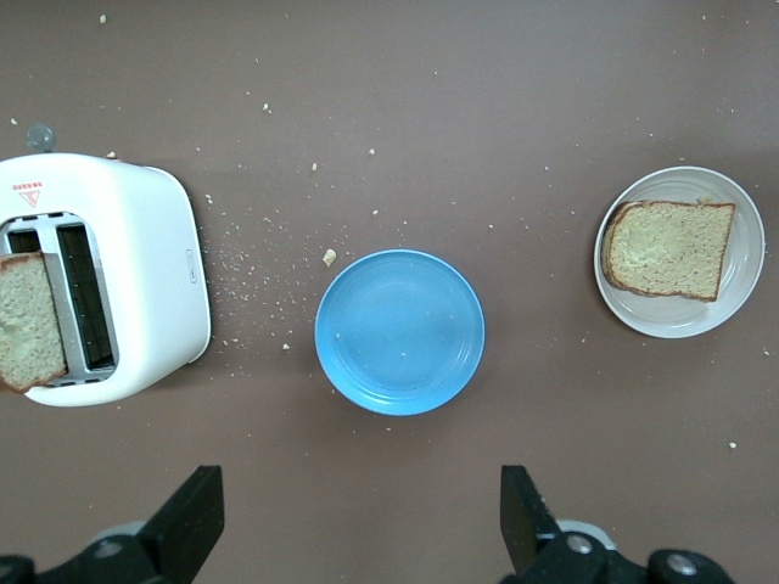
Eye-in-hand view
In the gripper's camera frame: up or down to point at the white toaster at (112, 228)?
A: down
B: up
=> B
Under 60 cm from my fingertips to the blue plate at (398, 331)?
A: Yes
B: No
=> A
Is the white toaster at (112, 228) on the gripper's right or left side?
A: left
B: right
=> A
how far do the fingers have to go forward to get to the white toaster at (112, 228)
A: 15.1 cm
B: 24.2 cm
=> B
